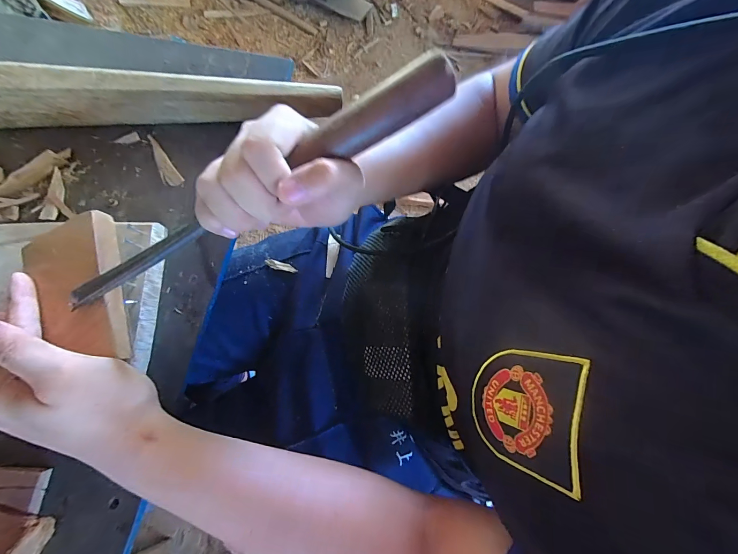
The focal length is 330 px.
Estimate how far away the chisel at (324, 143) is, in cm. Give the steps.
Opposite edges: (73, 309), (450, 58)
Real span ≈ 29.8 cm
Span in the image = sqrt((450 - 73)^2 + (309 - 58)^2) = 453 px
Depth = focal length * real span / span in the image = 330 * 29.8 / 453 = 21.7 cm
